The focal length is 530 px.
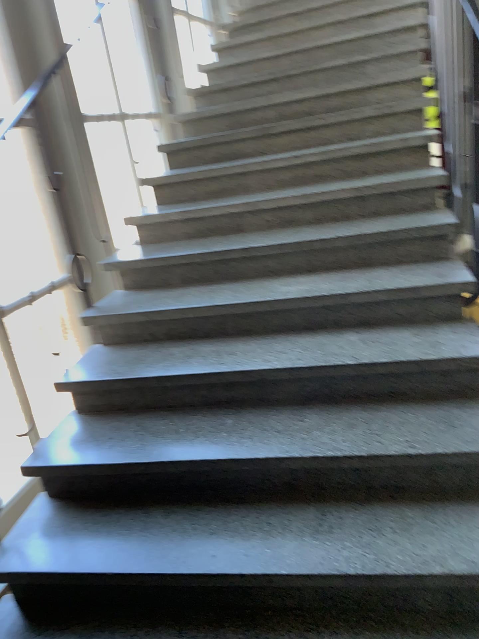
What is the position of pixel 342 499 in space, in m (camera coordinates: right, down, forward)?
(0.32, 0.58, 1.65)

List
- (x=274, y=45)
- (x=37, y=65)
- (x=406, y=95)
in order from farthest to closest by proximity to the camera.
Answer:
(x=274, y=45) > (x=406, y=95) > (x=37, y=65)

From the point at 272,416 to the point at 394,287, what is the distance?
26.8 inches

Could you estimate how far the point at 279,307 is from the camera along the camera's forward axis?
2150 mm

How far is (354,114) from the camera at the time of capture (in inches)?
116

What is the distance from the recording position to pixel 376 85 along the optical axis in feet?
10.3

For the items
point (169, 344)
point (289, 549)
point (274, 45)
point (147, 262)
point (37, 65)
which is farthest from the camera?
point (274, 45)

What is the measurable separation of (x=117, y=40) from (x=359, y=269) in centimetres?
278

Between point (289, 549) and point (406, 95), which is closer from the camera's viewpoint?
point (289, 549)

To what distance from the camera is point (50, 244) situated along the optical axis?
118 inches

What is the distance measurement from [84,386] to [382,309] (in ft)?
3.91

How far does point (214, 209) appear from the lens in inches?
108

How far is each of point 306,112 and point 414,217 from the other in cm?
112

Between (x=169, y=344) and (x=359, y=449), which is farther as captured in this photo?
(x=169, y=344)

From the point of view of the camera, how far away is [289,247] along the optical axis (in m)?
2.37

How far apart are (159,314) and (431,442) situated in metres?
1.20

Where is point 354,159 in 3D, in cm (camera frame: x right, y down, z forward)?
(60, -79, 275)

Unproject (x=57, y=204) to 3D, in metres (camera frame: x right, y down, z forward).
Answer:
(-1.00, -0.59, 2.94)

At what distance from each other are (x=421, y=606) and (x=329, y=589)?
0.24 m

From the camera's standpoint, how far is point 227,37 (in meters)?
4.12

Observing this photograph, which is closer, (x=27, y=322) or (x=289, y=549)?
(x=289, y=549)

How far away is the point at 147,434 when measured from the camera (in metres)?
1.90

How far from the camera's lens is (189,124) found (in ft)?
11.7
